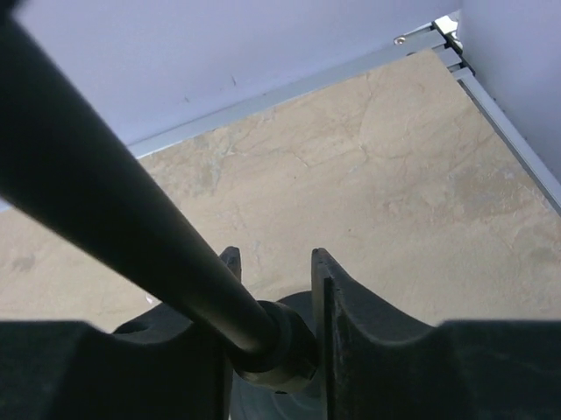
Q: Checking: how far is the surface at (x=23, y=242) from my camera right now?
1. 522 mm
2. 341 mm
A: 2.
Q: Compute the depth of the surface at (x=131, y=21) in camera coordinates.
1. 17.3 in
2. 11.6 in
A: 2.
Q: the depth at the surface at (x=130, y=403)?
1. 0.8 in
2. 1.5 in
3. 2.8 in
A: 2.
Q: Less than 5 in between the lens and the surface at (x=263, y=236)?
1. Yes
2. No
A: 2.
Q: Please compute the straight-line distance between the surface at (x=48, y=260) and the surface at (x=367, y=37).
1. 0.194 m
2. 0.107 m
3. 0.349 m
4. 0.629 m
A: 3.
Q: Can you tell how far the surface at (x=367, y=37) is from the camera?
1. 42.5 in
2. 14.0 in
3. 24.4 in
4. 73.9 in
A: 2.
